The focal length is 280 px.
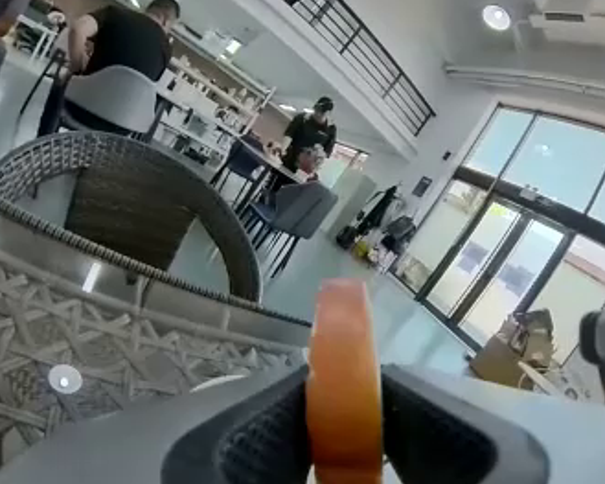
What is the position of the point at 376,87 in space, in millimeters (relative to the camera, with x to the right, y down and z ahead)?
(1349, -2970, 4731)

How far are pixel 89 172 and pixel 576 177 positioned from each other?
5.37 meters

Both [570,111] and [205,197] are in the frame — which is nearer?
[205,197]

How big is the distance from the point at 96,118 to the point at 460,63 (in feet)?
21.85

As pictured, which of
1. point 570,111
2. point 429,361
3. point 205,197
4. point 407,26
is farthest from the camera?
point 407,26

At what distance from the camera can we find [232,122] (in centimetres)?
427.2

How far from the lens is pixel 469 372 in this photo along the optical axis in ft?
9.21

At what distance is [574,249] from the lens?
2.89 metres

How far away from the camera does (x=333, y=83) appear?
13.929 feet

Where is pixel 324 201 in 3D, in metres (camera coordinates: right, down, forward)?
(0.143, -0.267, 1.802)

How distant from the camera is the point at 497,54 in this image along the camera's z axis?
13.368ft

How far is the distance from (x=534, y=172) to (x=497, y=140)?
1.05 metres

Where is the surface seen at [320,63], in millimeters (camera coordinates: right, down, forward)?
(235, -2885, 3996)

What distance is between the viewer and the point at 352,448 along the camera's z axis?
0.08 m

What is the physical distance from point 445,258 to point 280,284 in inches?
136.23

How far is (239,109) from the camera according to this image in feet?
13.63

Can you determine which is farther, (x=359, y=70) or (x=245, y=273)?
(x=359, y=70)

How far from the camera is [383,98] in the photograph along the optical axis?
4849mm

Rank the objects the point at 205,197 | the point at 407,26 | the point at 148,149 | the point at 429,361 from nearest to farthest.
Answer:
the point at 148,149
the point at 205,197
the point at 429,361
the point at 407,26

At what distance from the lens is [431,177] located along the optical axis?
4.99m

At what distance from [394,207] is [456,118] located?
2.43 meters

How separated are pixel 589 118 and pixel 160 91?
5823mm
